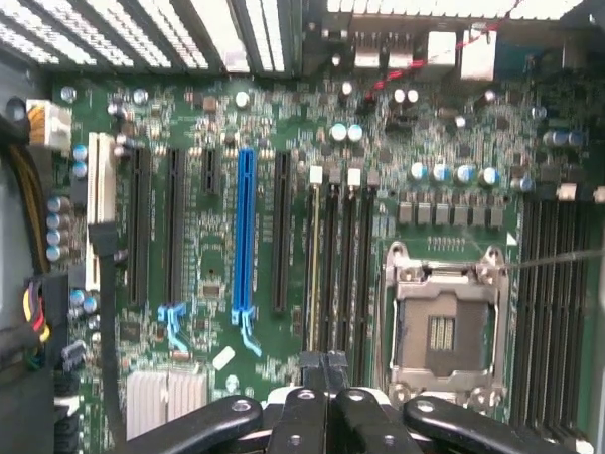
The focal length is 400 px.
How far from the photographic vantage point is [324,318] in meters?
0.230

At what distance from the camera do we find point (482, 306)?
0.229 metres

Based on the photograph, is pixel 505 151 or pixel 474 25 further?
pixel 505 151

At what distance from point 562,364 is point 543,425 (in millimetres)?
37

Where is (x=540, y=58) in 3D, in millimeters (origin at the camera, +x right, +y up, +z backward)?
(134, 95, -223)

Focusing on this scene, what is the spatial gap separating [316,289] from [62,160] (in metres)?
0.167

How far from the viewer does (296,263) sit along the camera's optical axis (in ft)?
0.759

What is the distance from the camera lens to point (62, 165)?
0.231 m

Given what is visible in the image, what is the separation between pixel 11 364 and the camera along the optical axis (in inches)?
7.67

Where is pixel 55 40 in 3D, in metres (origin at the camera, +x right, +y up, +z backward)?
(-0.118, 0.089, -0.188)

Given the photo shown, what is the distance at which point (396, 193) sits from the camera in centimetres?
23.1

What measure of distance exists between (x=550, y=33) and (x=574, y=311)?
0.155m

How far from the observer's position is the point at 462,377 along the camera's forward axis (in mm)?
229

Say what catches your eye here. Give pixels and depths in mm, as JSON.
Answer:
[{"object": "pale green strip", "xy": [314, 256], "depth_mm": 228}, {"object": "empty CPU socket", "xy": [443, 326], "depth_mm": 230}]

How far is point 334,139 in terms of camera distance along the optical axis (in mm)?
226

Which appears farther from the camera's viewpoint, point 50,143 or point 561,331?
point 561,331

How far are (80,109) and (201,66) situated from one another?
0.078 metres
